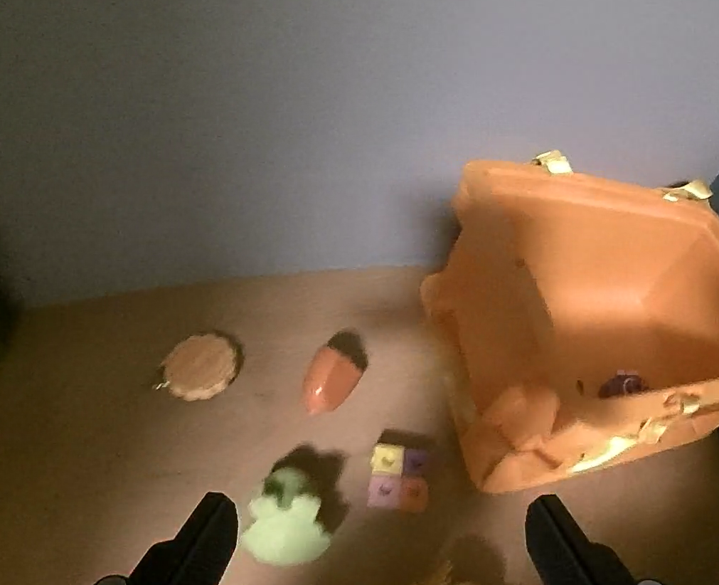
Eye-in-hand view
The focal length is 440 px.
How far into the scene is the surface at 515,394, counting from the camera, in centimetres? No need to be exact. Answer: 23
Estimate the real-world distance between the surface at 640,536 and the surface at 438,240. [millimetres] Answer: 316
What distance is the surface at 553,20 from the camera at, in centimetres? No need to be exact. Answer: 21
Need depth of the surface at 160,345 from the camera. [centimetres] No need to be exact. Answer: 33
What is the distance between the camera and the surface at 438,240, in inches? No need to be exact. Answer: 15
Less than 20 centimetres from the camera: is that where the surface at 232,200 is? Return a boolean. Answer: false
